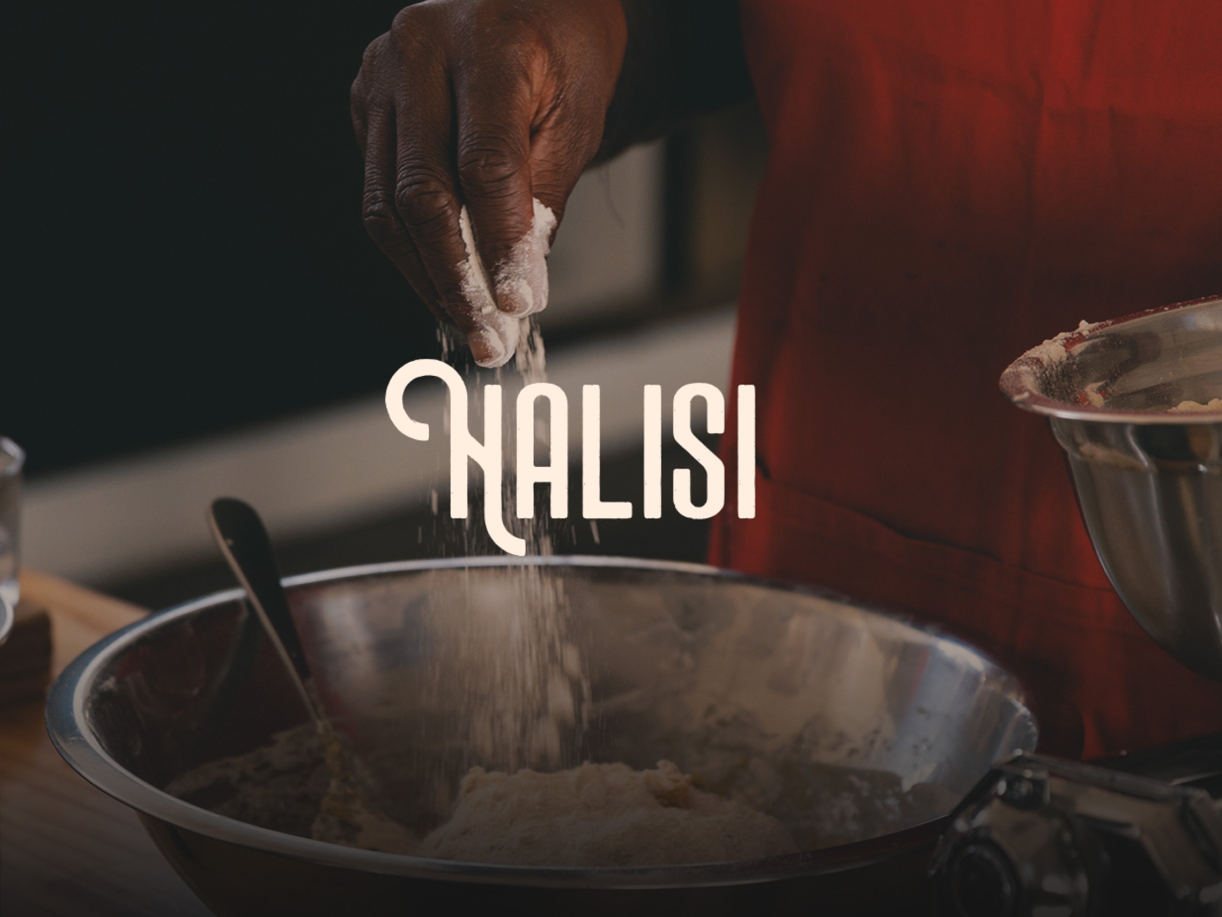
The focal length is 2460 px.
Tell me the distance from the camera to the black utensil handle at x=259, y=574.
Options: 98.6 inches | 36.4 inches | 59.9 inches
36.4 inches
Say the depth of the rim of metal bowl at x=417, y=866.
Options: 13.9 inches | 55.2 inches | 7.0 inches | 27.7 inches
27.7 inches
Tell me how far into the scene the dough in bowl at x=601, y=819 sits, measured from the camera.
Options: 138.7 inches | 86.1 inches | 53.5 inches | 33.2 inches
33.2 inches
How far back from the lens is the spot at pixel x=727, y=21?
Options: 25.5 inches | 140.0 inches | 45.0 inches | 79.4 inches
45.0 inches
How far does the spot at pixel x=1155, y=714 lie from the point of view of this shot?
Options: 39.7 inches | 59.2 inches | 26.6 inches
39.7 inches
